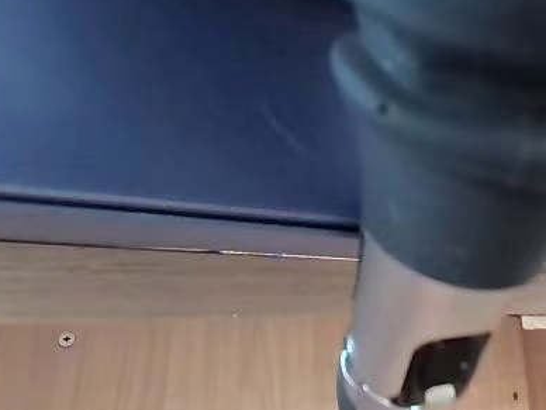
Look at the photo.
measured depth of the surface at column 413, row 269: 63 mm
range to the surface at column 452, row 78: 49 mm
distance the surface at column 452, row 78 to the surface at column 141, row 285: 64 mm
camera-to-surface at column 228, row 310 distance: 87 mm
